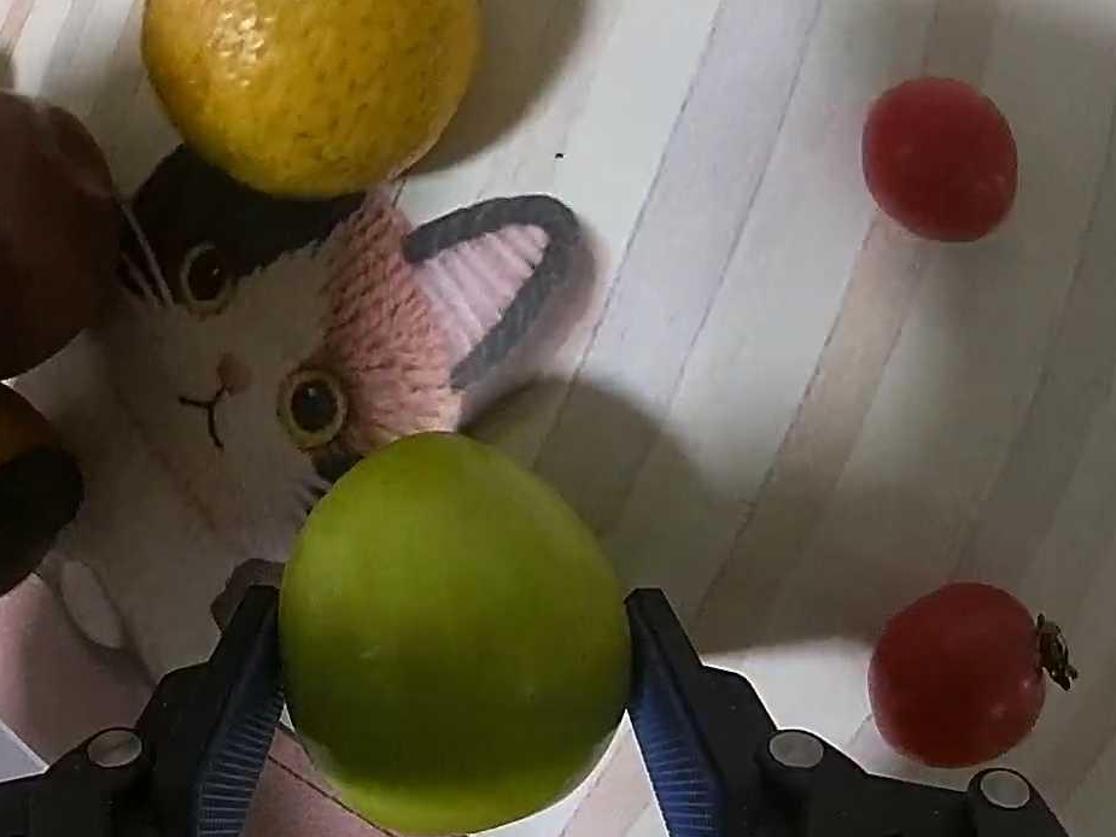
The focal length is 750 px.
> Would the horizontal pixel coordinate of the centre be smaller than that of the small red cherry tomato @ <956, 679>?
Yes.
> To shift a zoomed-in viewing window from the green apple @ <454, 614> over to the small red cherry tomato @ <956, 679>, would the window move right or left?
Right.
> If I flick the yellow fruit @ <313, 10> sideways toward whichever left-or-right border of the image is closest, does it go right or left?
Left.
